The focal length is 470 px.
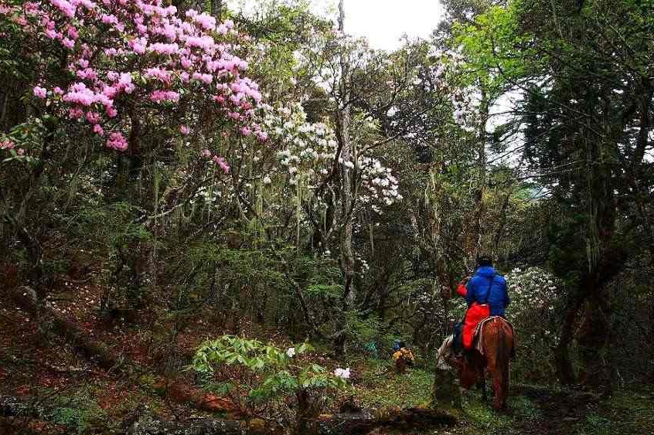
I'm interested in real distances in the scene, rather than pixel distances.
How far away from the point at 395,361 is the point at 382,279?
16.4 ft

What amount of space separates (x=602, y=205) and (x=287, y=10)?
9.38 meters

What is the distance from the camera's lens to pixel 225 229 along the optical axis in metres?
11.5

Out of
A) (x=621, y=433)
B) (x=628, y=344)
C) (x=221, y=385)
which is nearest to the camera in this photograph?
(x=221, y=385)

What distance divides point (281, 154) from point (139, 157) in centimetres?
313

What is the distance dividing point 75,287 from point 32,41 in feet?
16.5

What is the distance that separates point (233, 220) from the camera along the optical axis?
37.8 feet

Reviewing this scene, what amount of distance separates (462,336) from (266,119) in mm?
6514

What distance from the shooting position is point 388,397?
29.7 feet

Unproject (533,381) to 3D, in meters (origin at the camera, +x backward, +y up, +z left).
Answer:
(-14.08, -4.85, -6.11)

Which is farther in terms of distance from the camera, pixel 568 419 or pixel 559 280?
pixel 559 280

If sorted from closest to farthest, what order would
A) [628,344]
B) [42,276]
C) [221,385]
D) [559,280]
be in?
[221,385], [42,276], [559,280], [628,344]

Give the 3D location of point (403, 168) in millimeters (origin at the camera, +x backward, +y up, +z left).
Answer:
(-17093, 1781, -2762)

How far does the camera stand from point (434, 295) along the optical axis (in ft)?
50.1

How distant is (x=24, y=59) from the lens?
7162 millimetres

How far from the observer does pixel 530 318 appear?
14742 mm

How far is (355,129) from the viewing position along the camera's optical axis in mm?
14033

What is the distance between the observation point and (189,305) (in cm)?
922

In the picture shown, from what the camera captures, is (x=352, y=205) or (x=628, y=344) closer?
(x=352, y=205)

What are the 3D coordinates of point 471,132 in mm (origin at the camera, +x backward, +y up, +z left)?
(-12665, 2260, -3827)

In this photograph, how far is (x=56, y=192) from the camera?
7.91m

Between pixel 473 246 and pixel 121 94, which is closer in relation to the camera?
pixel 121 94

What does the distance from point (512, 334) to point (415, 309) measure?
10360mm
